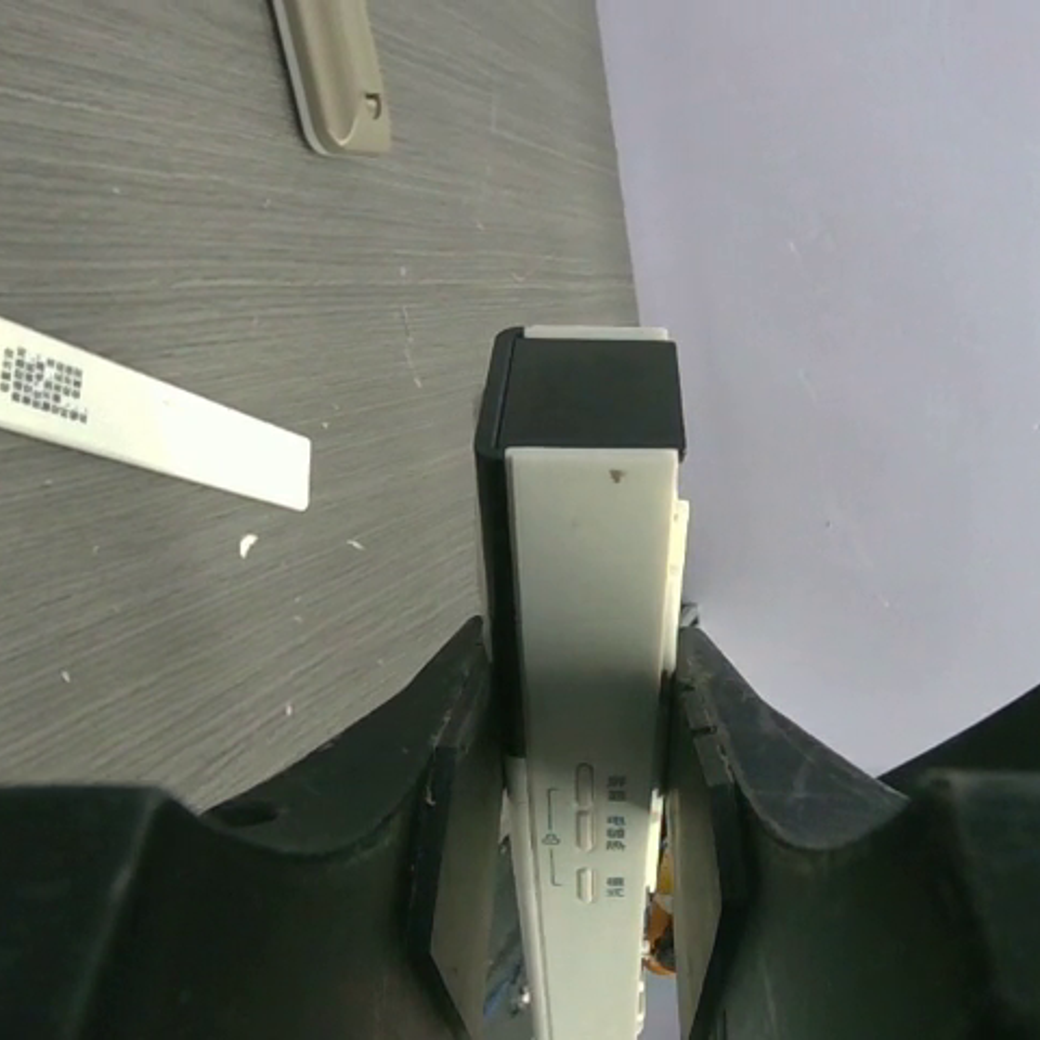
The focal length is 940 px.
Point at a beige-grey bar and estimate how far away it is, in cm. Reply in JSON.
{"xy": [330, 74], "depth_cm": 36.7}
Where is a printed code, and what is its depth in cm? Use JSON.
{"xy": [42, 382], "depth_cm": 25.3}
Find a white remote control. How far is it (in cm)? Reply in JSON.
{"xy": [588, 544], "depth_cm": 10.6}
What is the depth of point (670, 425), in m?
0.10
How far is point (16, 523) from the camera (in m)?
0.25
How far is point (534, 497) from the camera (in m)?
0.10
